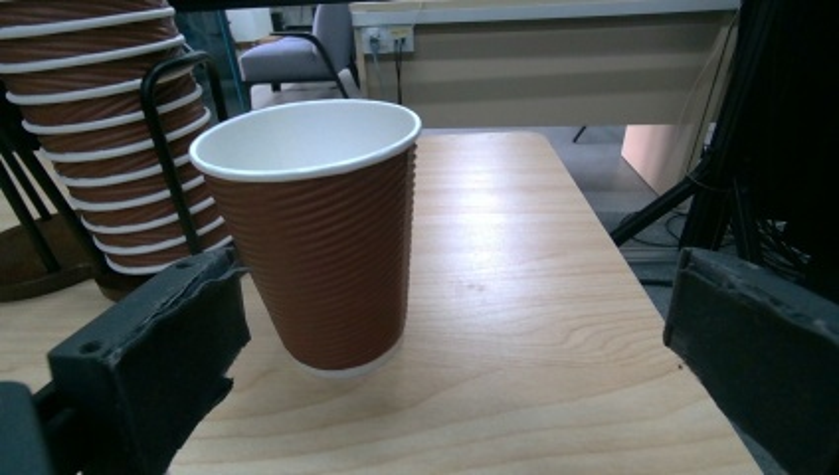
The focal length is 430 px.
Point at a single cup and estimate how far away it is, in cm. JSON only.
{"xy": [315, 238], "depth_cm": 14.8}
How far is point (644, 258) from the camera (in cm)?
138.5
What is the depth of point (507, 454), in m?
0.165
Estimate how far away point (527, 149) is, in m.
0.442
